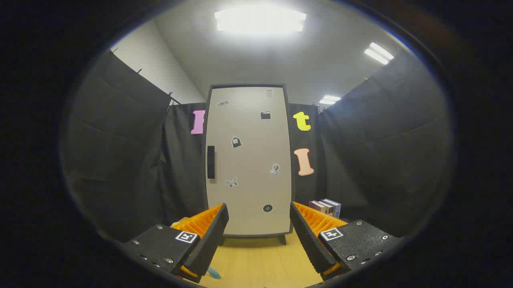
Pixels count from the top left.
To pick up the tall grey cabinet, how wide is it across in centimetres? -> about 32.5 centimetres
